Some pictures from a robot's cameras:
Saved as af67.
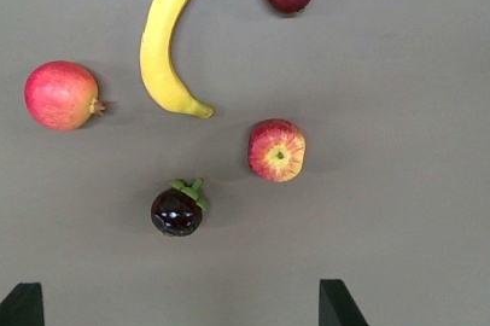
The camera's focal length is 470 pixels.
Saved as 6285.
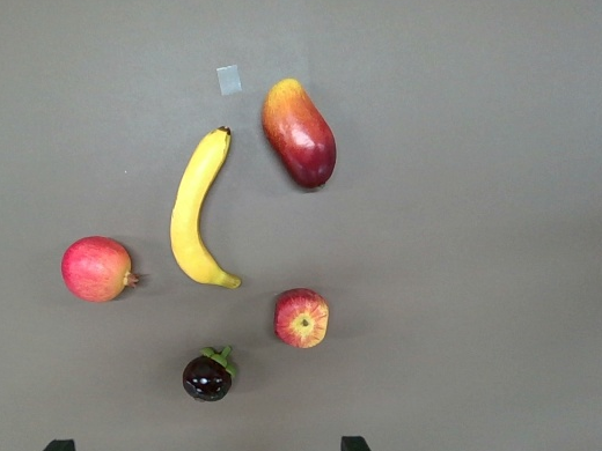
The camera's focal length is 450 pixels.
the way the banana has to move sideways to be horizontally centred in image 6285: right.
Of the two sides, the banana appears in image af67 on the left.
